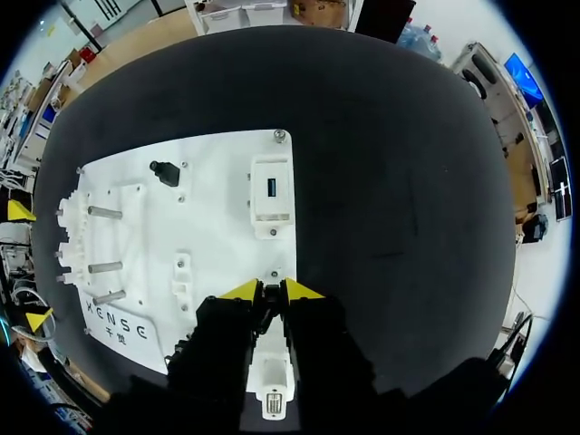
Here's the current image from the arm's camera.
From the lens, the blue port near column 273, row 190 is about 123 millimetres away.
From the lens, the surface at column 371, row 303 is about 137 millimetres away.
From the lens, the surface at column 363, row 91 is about 164 millimetres away.
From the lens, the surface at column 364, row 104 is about 161 millimetres away.
